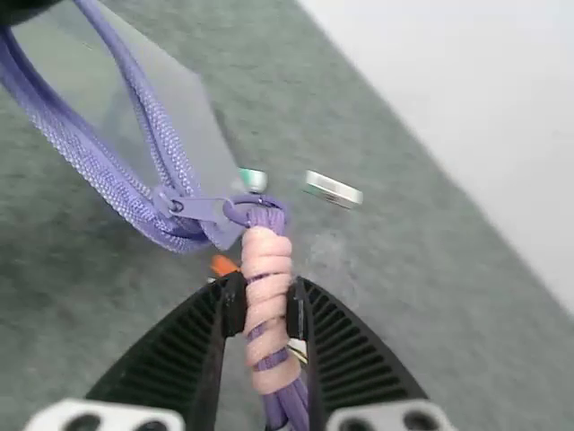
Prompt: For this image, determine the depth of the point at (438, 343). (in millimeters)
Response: 409

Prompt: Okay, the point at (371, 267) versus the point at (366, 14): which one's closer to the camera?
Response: point at (371, 267)

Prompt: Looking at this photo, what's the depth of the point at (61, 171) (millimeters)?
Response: 303

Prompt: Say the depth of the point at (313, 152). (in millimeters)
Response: 427

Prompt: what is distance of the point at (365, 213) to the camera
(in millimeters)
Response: 430

